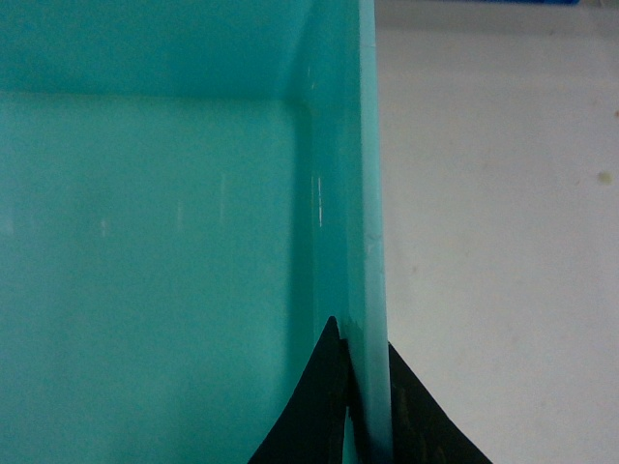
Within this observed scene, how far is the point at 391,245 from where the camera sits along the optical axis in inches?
8.86

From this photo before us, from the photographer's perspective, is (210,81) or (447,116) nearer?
(210,81)

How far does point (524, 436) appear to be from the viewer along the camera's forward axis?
0.637 ft

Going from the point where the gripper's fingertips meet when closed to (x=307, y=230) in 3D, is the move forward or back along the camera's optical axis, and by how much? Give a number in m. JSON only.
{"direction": "forward", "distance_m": 0.082}

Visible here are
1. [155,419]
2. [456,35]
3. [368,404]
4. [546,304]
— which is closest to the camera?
[368,404]

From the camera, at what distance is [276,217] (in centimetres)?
18.5

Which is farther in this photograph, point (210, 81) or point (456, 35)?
point (456, 35)

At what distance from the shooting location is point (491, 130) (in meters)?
0.267

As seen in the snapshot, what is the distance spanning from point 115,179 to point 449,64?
0.242 meters

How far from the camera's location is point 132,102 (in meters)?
0.195

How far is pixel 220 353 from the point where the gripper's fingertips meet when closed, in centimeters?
8.6

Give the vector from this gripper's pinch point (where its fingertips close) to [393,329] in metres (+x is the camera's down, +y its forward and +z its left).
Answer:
(0.026, 0.106, -0.032)

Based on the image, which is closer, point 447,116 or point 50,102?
point 50,102

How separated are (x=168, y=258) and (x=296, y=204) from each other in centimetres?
6.4

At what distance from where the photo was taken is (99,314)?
16.9 centimetres

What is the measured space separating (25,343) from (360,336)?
0.521ft

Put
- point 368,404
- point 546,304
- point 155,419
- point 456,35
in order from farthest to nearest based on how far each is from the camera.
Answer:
point 456,35
point 546,304
point 155,419
point 368,404

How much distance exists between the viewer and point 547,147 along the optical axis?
0.268m

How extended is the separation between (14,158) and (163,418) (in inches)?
5.59

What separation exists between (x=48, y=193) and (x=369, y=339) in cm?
17.8

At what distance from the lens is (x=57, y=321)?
0.547 ft

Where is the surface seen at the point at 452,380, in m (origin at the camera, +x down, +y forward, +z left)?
(0.074, 0.200, -0.071)

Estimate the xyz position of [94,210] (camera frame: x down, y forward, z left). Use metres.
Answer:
(-0.013, 0.181, 0.105)

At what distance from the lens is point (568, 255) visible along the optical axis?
0.237 metres

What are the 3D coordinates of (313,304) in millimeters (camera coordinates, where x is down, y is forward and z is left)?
(29, 172, 1)

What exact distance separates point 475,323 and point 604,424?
0.267 feet

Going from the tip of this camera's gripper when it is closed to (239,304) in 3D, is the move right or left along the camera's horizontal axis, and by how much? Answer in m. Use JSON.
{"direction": "left", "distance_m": 0.043}
